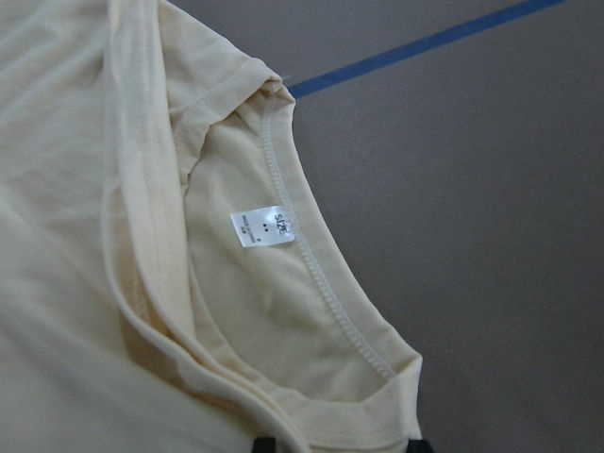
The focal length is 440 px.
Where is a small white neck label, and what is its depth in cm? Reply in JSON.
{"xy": [260, 226], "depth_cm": 20.3}
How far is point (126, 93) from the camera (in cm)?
23.9
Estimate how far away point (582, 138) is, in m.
0.210
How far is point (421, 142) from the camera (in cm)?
22.0
